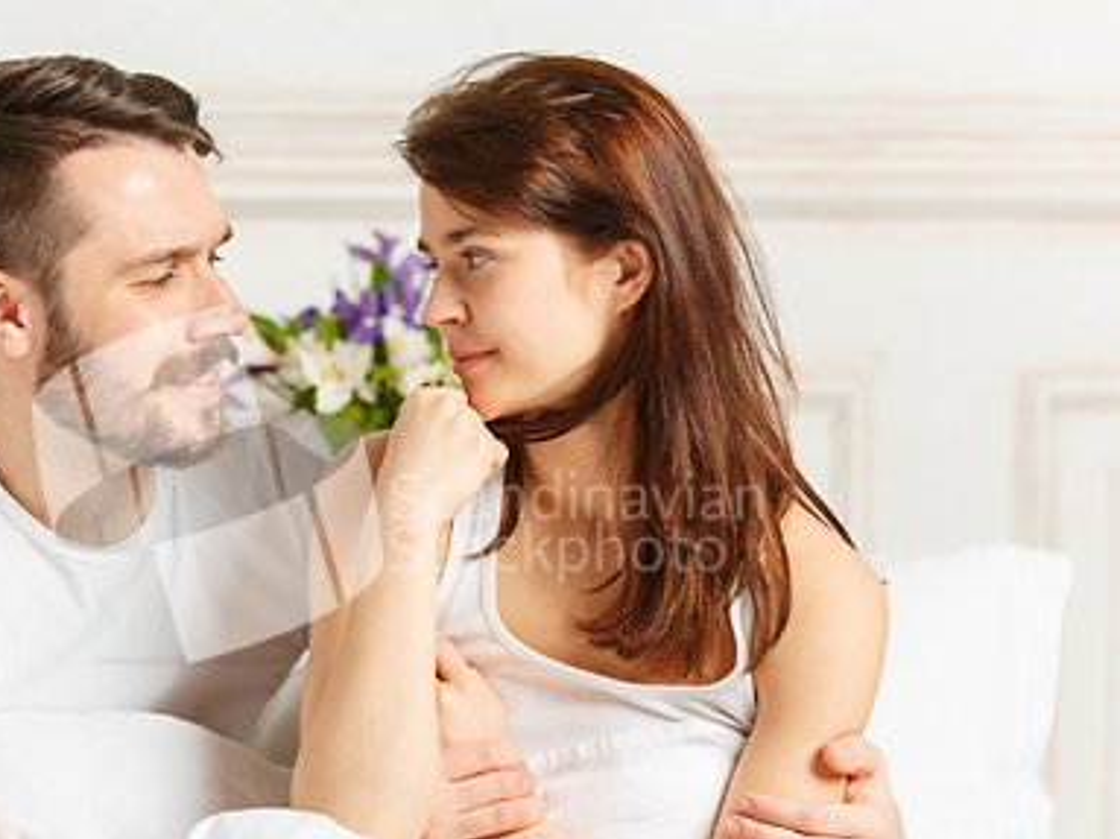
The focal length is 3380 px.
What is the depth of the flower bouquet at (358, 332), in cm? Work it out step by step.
Edges: (253, 381), (430, 268)
True size ~ 14.4 cm
Size in the image = sqrt((430 - 253)**2 + (381 - 268)**2) = 210 px
Distance from the camera = focal length * true size / size in the image = 3380 * 14.4 / 210 = 231.8 cm
